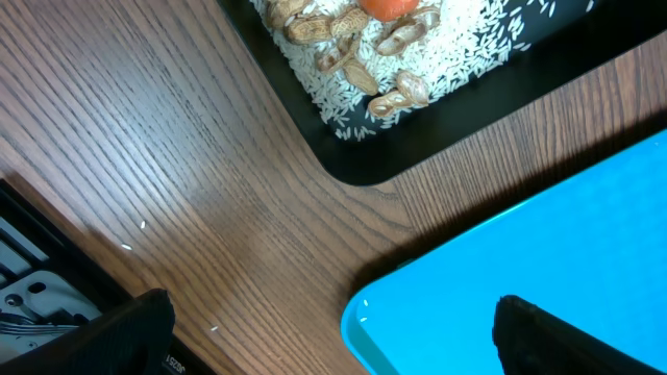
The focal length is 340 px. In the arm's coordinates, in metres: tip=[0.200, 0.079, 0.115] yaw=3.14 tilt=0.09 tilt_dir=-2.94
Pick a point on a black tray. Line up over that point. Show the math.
Black tray: pixel (582, 41)
Where the gripper would land: (316, 158)
Offset right in the picture ≈ 0.135 m
Offset up in the picture ≈ 0.068 m
Picture right, in the arm's axes = (cos(yaw), sin(yaw)) = (cos(3.14), sin(3.14)) = (-1.000, 0.002)
Picture up, in the arm's axes = (-sin(yaw), cos(yaw)) = (-0.002, -1.000)
Move = offset right × picture right + offset up × picture up = 0.135 × (-1.000, 0.002) + 0.068 × (-0.002, -1.000) = (-0.135, -0.068) m
New position = tip + move = (0.200, 0.079) + (-0.135, -0.068) = (0.065, 0.011) m
Distance to move = √((-0.135)² + (-0.068)²) = 0.151 m
Lined up to begin with (within 0.02 m)? 0.151 ≥ 0.02, so no
